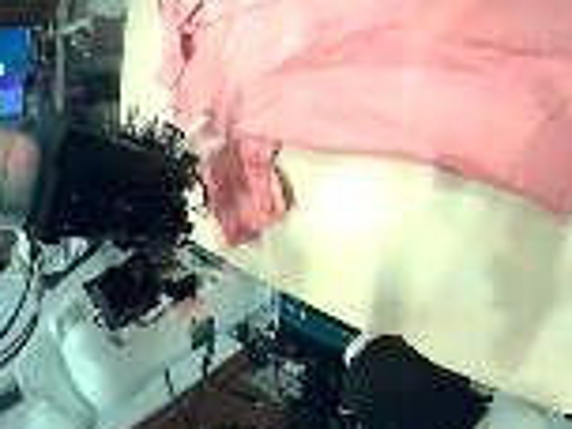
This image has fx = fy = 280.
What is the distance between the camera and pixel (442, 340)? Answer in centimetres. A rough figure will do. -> Estimated at 25 centimetres.
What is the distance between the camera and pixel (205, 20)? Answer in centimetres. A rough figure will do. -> Estimated at 37 centimetres.
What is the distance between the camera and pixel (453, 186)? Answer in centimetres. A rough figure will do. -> Estimated at 22 centimetres.
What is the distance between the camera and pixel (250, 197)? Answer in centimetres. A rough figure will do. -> Estimated at 38 centimetres.
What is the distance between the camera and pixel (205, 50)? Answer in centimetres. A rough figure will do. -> Estimated at 39 centimetres.
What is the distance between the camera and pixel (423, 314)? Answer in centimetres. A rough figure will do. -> Estimated at 26 centimetres.
